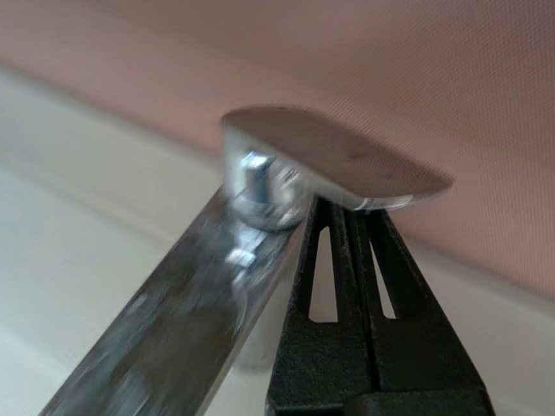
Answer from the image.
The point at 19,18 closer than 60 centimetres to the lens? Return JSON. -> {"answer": true}
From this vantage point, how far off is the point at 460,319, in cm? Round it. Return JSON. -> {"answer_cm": 24}
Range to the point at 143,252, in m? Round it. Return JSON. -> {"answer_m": 0.31}
